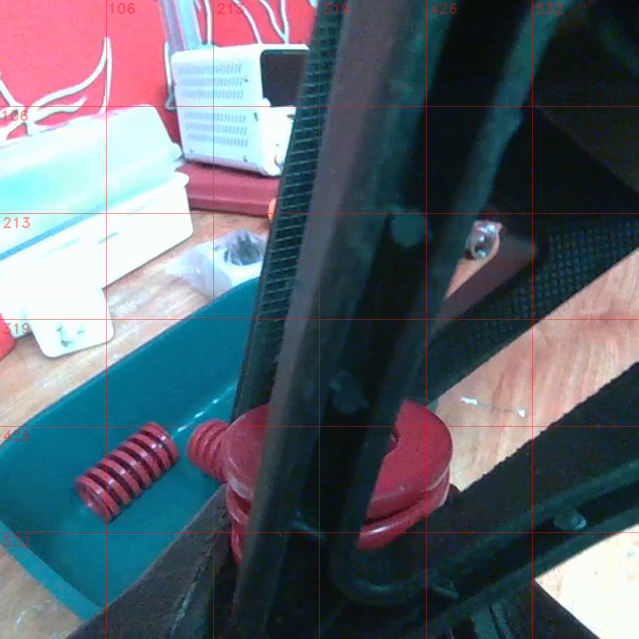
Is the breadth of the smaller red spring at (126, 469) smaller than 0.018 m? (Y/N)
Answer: N
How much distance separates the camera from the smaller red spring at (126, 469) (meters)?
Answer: 0.29 m, roughly.
